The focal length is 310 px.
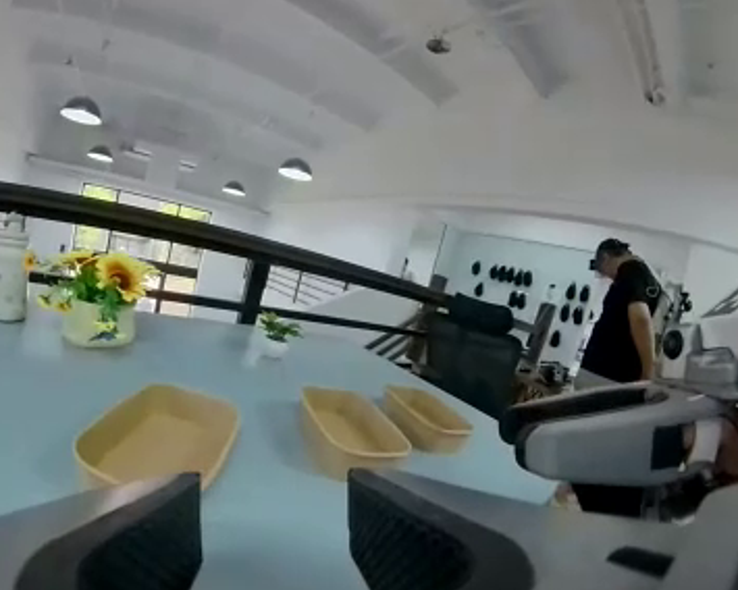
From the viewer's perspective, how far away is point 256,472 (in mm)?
284

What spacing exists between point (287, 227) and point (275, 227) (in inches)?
14.82

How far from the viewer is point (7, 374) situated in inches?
8.40

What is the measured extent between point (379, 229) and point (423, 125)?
1.735m

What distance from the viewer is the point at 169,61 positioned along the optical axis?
330.1 centimetres

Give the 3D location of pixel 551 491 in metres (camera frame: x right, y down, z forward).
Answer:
(0.323, 0.312, 0.460)

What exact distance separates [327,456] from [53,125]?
286.69 inches

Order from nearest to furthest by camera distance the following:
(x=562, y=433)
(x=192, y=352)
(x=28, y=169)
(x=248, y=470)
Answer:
(x=562, y=433) → (x=248, y=470) → (x=192, y=352) → (x=28, y=169)

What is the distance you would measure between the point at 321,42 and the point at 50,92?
14.777ft

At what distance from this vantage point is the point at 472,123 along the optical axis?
4105 mm

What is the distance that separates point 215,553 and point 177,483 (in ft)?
0.606

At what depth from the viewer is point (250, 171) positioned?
6.251m

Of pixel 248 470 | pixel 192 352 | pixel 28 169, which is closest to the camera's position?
pixel 248 470

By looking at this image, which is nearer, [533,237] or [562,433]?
[562,433]

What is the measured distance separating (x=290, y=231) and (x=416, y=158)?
9.592ft

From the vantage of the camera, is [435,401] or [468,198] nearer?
[435,401]

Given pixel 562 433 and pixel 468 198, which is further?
pixel 468 198

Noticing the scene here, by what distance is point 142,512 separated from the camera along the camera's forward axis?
0.163 ft

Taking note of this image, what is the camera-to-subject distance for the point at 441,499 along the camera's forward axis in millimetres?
68

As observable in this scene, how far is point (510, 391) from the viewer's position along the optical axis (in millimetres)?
1542

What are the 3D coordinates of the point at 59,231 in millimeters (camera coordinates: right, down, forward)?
(-5783, -1411, 4098)

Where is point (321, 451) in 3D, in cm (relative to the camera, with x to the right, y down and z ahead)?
(-4.9, 18.4, 33.9)

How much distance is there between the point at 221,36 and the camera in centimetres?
309.4
